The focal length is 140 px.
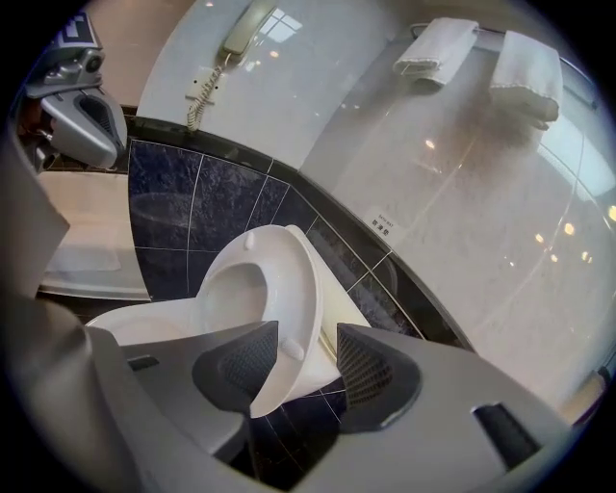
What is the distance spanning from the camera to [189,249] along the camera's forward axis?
0.530 meters

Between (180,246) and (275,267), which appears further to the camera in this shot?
(180,246)

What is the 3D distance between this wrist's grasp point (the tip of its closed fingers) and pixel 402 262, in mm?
257

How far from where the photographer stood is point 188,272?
0.605 meters

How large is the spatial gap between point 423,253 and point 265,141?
54.2 cm

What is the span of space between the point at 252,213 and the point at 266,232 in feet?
1.307

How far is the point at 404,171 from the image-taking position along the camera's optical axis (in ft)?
0.860

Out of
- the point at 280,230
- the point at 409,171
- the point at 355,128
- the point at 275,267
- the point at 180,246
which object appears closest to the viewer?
the point at 275,267

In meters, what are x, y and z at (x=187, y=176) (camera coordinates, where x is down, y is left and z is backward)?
(-0.236, 0.384, -0.352)

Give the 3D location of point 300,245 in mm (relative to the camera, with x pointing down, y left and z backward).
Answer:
(-8, 10, -194)

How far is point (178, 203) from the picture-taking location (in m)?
0.390

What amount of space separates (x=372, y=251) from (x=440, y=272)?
14.8 centimetres

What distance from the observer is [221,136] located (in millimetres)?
327

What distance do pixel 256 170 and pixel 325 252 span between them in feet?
1.236

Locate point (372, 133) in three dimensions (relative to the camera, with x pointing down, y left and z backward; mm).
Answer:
(-320, -175, -312)

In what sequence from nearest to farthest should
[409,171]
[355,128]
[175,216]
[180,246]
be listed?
[409,171] < [355,128] < [175,216] < [180,246]

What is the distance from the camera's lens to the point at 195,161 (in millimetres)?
337

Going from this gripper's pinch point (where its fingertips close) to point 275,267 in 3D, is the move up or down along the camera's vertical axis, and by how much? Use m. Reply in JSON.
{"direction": "up", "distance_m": 0.030}

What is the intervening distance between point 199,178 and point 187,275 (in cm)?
50.8

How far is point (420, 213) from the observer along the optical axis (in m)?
0.244

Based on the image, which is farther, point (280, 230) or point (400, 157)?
point (400, 157)

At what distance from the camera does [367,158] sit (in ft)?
1.078

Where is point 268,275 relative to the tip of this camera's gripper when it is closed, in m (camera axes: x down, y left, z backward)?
(-0.018, 0.049, -0.090)

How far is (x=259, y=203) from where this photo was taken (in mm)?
565

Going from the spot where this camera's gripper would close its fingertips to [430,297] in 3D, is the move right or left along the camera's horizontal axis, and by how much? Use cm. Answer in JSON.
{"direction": "right", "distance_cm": 23.8}

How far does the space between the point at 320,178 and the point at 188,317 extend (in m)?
0.635

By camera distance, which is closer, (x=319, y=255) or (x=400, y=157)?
(x=400, y=157)
